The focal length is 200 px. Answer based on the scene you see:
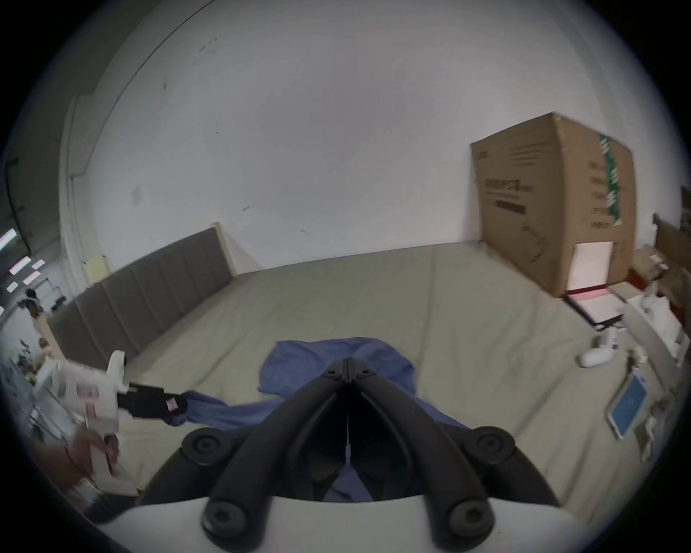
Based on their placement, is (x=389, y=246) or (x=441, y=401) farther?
(x=389, y=246)

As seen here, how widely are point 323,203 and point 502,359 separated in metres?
0.976

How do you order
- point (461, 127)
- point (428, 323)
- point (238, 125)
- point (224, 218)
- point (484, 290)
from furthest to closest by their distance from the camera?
point (224, 218), point (238, 125), point (461, 127), point (484, 290), point (428, 323)

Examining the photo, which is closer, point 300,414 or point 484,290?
point 300,414

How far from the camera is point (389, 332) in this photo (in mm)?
451

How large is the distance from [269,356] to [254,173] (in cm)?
99.6

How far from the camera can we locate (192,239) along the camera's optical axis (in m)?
0.927

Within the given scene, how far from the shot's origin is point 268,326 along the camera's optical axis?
0.578 metres

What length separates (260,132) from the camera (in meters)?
0.874

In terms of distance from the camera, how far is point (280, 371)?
39.1cm

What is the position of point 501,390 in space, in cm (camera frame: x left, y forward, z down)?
(-25.6, 23.5, 18.6)

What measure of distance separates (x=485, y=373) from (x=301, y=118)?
1.210 m

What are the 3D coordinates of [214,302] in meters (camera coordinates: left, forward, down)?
(0.655, 0.882, 0.127)

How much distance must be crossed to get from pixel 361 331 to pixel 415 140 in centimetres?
88.0

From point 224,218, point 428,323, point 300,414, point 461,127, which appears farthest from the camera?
point 224,218

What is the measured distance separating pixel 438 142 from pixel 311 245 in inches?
33.40

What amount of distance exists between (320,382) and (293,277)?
876 mm

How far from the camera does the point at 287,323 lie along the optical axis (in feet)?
1.896

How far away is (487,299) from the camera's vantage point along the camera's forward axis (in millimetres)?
463

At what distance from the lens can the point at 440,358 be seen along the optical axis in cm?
34.3

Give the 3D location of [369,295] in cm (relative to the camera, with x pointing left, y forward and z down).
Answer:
(-7.3, 63.0, 5.7)

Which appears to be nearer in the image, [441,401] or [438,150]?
[441,401]

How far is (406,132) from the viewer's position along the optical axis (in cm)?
77.9
